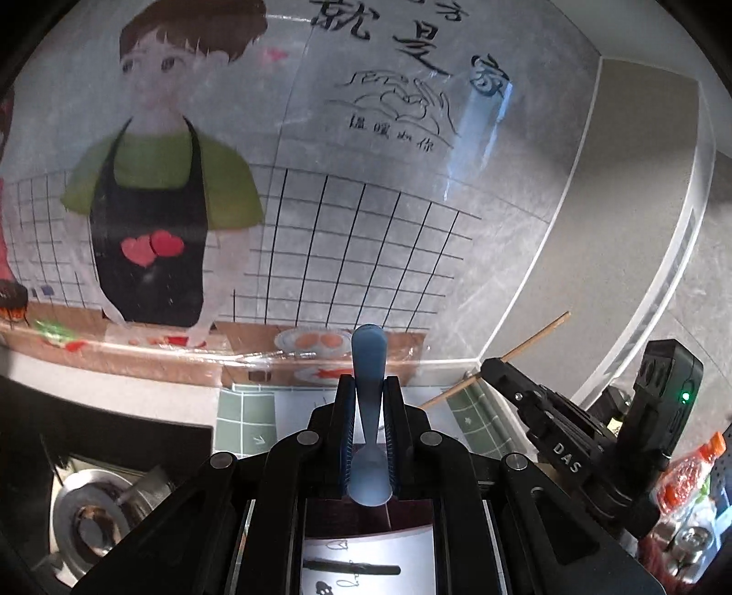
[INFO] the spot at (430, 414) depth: 44.6 centimetres
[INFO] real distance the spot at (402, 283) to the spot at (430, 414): 23.5 centimetres
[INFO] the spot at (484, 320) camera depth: 45.3 centimetres
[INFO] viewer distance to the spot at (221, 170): 22.3 centimetres
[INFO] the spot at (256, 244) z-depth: 28.1 centimetres
